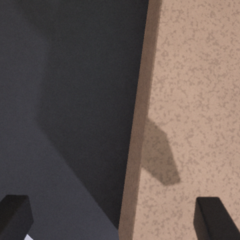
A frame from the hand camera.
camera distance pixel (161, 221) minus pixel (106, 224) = -61mm
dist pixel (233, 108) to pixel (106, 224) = 118mm
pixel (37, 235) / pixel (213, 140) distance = 135mm
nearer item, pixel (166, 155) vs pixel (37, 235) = Pixel (166, 155)
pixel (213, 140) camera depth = 112mm
